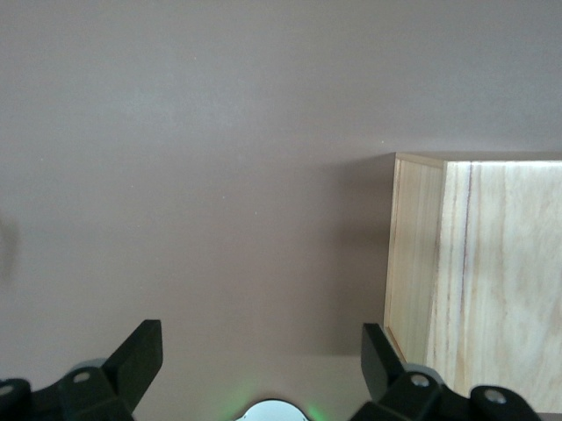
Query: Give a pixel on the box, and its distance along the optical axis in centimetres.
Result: [475, 281], 42.5 cm
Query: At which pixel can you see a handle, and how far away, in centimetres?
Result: I can't answer that: there isn't a handle in the photo.
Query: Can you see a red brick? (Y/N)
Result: N.
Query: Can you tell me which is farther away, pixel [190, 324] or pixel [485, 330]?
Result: Farther: pixel [190, 324]
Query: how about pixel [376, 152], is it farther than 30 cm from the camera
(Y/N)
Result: Y.
